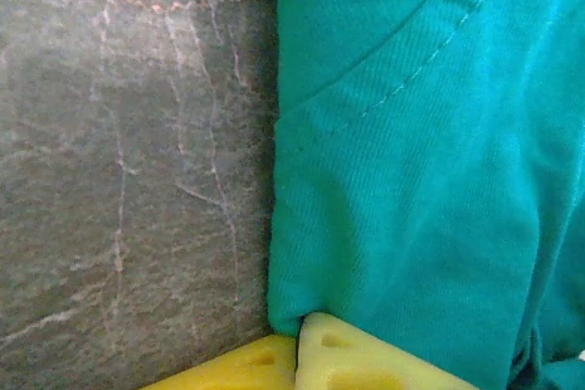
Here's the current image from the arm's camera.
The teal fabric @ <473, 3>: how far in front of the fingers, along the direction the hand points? 1.0 cm.
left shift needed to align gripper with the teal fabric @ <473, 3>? No.
